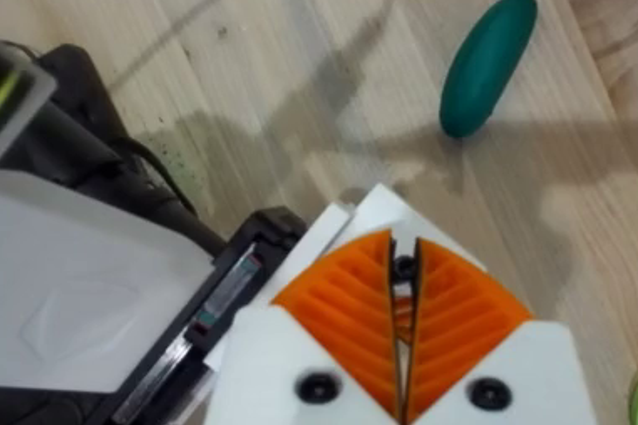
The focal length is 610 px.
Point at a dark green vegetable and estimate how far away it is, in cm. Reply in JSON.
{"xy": [488, 62], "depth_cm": 33.6}
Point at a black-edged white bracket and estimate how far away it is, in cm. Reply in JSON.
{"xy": [206, 335], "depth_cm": 21.4}
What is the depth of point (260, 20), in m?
0.39
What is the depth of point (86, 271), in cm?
17.6
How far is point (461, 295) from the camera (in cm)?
14.6
